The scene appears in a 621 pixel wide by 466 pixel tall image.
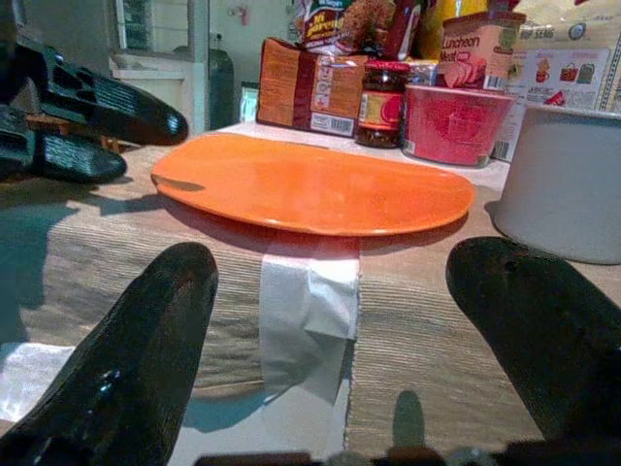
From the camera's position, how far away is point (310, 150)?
0.383 meters

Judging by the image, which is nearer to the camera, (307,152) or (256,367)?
(256,367)

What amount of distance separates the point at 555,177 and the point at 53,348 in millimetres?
318

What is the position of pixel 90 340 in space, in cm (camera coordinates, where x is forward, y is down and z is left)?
(6.5, 1.9, 3.6)

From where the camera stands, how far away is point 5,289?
0.227 metres

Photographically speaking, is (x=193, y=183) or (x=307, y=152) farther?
(x=307, y=152)

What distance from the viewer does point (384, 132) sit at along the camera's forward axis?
52.9 centimetres

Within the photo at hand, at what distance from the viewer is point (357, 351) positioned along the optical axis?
185 mm

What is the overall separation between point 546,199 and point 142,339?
23.6 centimetres

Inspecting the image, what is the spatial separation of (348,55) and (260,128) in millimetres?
167

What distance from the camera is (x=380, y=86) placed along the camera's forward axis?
1.679 feet

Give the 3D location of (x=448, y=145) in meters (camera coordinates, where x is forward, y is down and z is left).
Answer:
(0.457, -0.098, -0.166)

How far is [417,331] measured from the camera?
17.7 centimetres

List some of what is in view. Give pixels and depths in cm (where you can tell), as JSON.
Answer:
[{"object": "cup", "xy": [564, 184], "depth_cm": 21.8}, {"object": "plate", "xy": [311, 184]}]

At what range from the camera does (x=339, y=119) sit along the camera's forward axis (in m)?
0.589

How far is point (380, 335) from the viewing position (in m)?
0.181

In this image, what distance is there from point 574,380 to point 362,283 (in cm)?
11.8

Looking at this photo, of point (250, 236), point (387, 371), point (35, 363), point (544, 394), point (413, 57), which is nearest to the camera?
point (544, 394)
